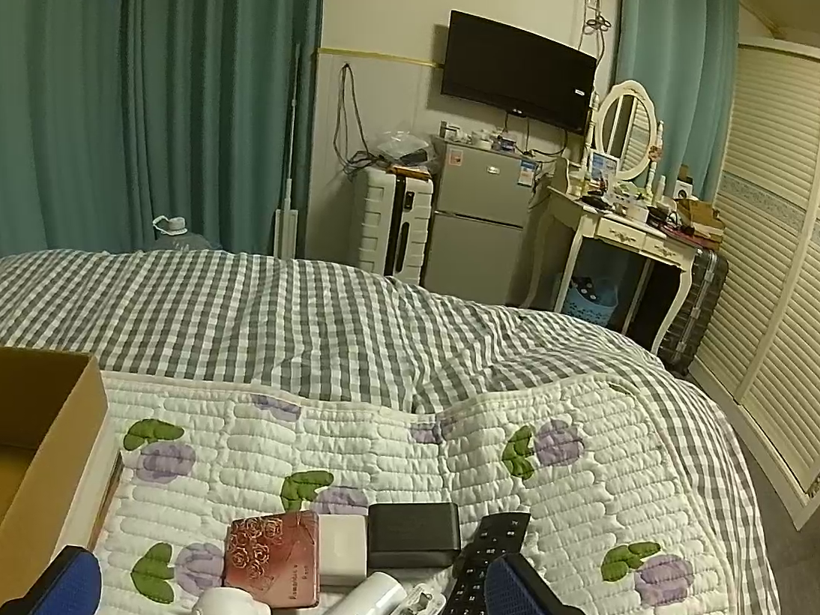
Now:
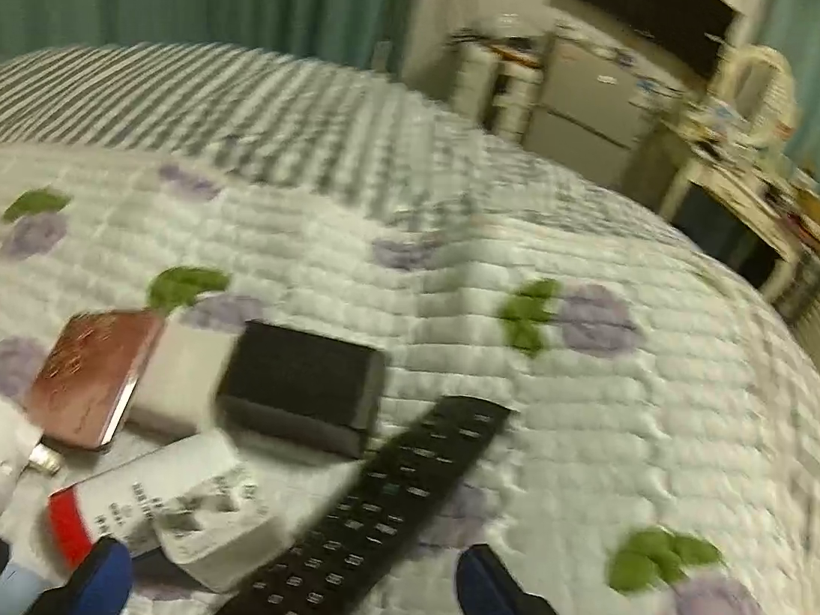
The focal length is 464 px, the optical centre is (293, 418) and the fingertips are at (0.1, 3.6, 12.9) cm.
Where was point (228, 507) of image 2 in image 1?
[420, 608]
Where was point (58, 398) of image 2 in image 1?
[260, 581]
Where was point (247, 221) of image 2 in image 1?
[328, 431]
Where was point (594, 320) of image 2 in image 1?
[556, 443]
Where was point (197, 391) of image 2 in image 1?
[356, 554]
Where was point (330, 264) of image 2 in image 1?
[392, 451]
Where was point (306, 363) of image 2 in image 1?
[418, 523]
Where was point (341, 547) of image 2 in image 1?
[471, 611]
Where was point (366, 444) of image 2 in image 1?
[456, 556]
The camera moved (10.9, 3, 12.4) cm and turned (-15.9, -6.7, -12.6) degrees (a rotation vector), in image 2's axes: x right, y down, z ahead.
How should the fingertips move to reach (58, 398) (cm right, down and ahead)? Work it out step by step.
Same point in image 1: (260, 581)
Lens distortion: too large to triangulate
Depth by eye ≈ 19.4 cm
Right of the camera ≈ -10.8 cm
Down from the camera ≈ -0.9 cm
From the fingertips = (right, down, depth) - fingertips = (-10.8, -0.9, 19.4) - (0.1, 3.6, 12.9) = (-10.9, -4.5, 6.5) cm
Between the fingers? no
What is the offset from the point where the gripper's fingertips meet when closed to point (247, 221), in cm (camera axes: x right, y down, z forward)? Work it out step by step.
Same point in image 1: (328, 431)
Lens distortion: small
Without the rotation = (328, 431) rotated by (15.9, 6.7, 12.6) degrees = (396, 314)
Shift in x = 396 - 247 = 149 px
Pixels from centre = 396 - 293 = 103 px
Depth = (focal length * move right - pixels from centre * move ahead) / shift = (464 * 10.9 - 103 * 12.4) / 149 = (5057.6 - 1277.2) / 149 = 3780.4 / 149 = 25.4 cm
Right of the camera ≈ -2.7 cm
Down from the camera ≈ -11.5 cm
From the fingertips = (right, down, depth) - fingertips = (-2.7, -11.5, 25.4) - (0.1, 3.6, 12.9) = (-2.8, -15.1, 12.5) cm
Between the fingers? no
